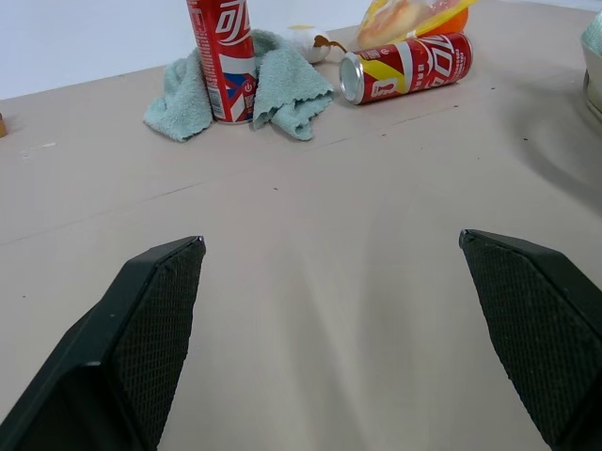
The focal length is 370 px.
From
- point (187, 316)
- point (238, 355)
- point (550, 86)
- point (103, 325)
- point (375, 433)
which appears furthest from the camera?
point (550, 86)

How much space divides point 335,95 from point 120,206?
0.865 feet

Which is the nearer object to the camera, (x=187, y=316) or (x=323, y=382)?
(x=187, y=316)

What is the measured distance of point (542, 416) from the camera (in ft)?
0.221

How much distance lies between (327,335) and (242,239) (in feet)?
0.311

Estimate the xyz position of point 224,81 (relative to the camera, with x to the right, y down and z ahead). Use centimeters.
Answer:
(-7.6, -14.3, 36.8)

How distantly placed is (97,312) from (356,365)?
136mm

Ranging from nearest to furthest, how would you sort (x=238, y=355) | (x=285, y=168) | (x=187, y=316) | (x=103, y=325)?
(x=103, y=325), (x=187, y=316), (x=238, y=355), (x=285, y=168)

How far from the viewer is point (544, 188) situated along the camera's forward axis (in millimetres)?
268

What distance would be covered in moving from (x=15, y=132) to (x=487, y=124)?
526 millimetres

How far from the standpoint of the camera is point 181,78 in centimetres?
39.8

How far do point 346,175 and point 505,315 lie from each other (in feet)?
0.755

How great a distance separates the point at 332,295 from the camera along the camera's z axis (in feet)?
0.681

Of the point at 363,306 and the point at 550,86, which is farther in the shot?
the point at 550,86

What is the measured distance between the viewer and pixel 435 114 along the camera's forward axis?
0.373 m

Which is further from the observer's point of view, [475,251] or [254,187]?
[254,187]

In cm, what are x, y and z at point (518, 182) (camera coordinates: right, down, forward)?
(16.2, -3.2, 27.5)

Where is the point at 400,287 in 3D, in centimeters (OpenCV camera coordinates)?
(5.5, 3.5, 20.8)

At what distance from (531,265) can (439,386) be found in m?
0.110

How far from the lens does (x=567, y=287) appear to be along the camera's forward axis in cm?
6.5

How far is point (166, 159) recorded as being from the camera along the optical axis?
350 mm

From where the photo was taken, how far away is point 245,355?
182 millimetres

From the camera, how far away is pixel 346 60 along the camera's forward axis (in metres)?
0.391
